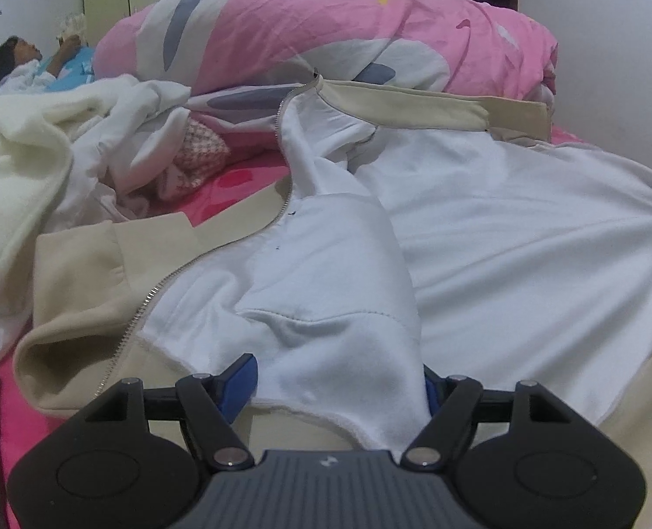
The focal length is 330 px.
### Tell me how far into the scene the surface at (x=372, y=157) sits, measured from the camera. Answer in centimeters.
The z-distance from the camera to the surface at (x=372, y=157) is 38.4 cm.

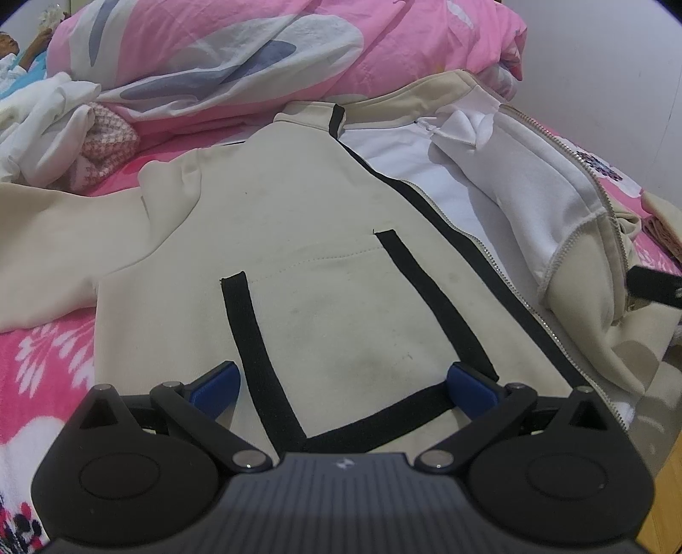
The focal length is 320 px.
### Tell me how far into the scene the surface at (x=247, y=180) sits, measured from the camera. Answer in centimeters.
The z-distance from the camera to the surface at (x=247, y=180) is 26.4 cm.

